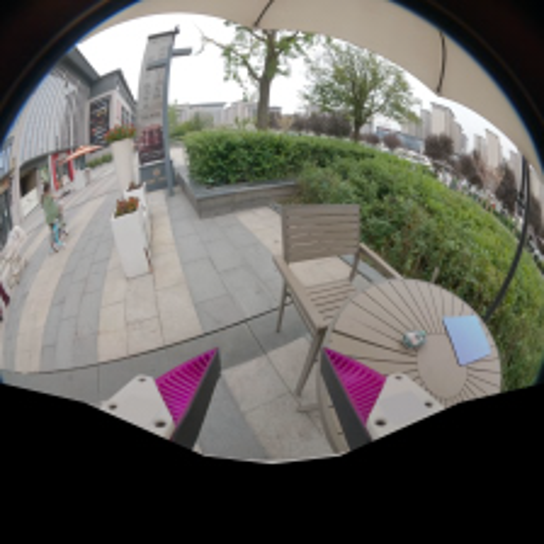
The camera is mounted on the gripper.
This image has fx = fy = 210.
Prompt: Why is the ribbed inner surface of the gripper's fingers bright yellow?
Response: The ribbed inner surface is magenta, not yellow.

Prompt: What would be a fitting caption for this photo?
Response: A gripper with two fingers faces a slatted chair and round table on a paved plaza beside greenery.

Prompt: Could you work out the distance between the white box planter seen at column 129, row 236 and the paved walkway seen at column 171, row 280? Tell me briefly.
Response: Just about 0.58 meters.

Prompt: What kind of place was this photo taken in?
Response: An outdoor paved seating area

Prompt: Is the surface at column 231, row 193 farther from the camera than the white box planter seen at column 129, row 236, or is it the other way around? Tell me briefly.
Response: The surface at column 231, row 193 sits farther back.

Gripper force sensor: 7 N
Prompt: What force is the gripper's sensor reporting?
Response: 7 N

